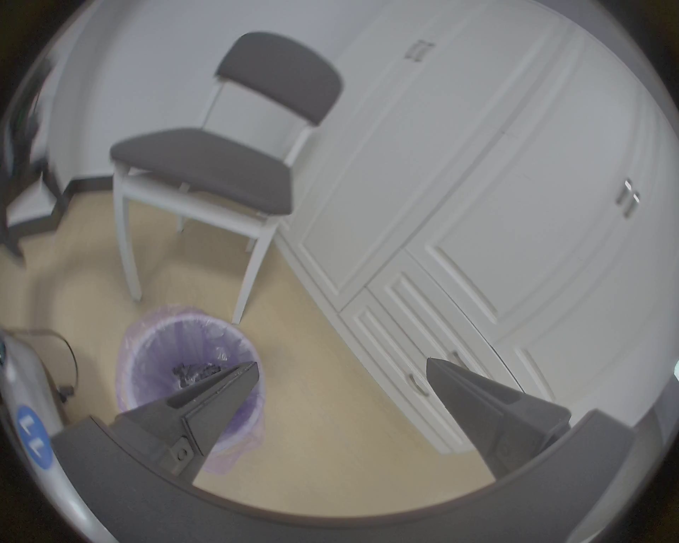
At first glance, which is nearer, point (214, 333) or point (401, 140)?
point (214, 333)

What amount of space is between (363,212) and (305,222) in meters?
0.29

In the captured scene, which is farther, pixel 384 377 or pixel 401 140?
pixel 384 377

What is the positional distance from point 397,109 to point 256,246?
606mm

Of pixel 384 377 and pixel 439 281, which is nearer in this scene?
pixel 439 281

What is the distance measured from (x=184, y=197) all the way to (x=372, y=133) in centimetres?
58.6

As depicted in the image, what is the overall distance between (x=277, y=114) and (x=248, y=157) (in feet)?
2.38

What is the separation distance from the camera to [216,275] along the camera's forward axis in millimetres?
618

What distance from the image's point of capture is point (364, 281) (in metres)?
0.64

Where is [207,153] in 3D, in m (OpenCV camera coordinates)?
(-0.275, -0.248, 0.289)

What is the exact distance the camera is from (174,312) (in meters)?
0.43

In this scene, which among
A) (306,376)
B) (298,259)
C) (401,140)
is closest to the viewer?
(401,140)

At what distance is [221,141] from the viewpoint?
383 mm

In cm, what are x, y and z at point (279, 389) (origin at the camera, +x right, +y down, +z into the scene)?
(-18.0, 35.1, 47.8)

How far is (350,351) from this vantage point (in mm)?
731

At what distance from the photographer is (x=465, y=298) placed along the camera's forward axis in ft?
1.46

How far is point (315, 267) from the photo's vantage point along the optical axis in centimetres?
77.3

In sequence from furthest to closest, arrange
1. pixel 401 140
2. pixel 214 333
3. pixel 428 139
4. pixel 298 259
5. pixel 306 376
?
pixel 298 259
pixel 306 376
pixel 401 140
pixel 428 139
pixel 214 333

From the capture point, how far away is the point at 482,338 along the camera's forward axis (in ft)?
1.38

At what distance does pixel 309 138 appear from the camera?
2.283 ft

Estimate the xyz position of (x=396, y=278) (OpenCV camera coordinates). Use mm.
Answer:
(179, 21, 561)

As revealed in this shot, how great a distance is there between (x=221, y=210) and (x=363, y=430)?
0.74 metres

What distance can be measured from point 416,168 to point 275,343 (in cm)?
71.3
